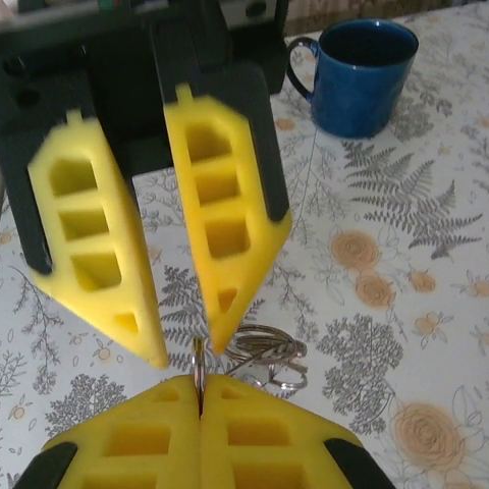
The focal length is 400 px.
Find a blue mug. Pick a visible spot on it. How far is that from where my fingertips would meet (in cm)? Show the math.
Where the fingertips would meet: at (199, 395), depth ≈ 9.3 cm
Blue mug: at (365, 76), depth ≈ 35.1 cm
Ahead = object depth - fingertip depth = 35.1 - 9.3 = 25.8 cm
Right of the fingertips ≈ 15.1 cm
Down from the fingertips ≈ -18.5 cm
Total distance = √(ahead² + right² + down²) = √(25.8² + 15.1² + (-18.5)²) = 35.2 cm
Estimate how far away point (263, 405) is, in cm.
7.4
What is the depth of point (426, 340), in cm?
28.7
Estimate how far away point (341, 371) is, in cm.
28.1
